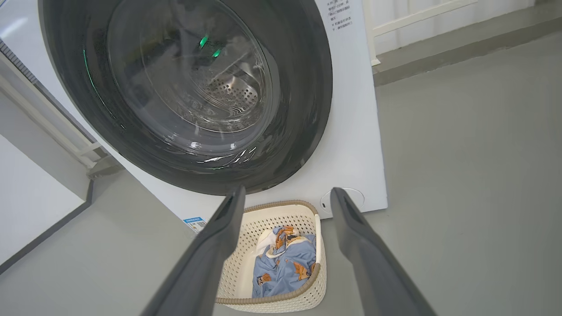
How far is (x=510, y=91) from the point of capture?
70.0 centimetres

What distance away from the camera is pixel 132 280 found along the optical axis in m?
0.691

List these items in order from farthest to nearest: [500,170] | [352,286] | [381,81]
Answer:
[381,81], [500,170], [352,286]

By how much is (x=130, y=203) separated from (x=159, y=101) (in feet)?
2.876

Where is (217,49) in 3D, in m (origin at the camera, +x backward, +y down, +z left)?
(-0.380, -0.190, 0.112)

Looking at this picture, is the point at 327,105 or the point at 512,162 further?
the point at 512,162

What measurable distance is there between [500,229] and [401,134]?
38.5cm

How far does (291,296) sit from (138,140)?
0.409 meters

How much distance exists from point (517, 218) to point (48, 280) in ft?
5.141

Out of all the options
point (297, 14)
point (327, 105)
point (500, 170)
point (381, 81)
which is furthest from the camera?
point (381, 81)

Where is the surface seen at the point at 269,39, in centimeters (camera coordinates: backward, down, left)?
(-30.0, -16.3, 1.6)

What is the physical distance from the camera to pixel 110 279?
0.730 m

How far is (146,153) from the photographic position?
446 millimetres

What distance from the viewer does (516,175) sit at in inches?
19.42

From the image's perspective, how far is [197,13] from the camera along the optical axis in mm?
334

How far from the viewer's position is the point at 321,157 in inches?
17.66

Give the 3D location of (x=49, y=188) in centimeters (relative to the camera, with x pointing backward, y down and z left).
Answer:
(-114.0, 16.8, 126.7)

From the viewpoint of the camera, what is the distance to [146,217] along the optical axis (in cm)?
92.6

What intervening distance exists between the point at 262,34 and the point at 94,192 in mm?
1637

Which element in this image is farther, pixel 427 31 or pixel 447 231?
pixel 427 31

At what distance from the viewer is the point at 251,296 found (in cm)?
51.1

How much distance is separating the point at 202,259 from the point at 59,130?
197.4cm

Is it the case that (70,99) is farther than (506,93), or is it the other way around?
(506,93)
